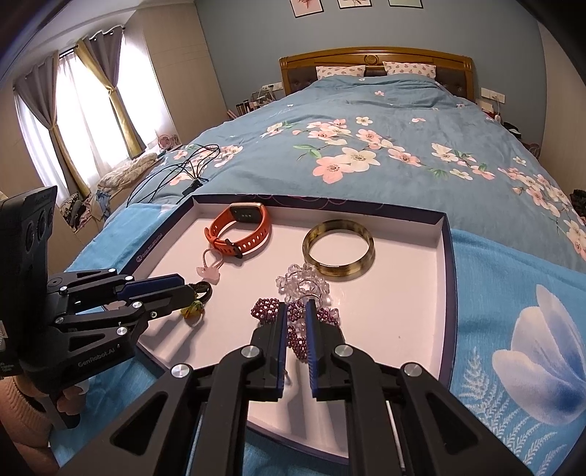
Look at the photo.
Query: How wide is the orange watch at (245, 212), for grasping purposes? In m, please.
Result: That'd be about 0.064 m.
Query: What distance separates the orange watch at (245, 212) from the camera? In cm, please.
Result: The orange watch at (245, 212) sits about 23.6 cm away.
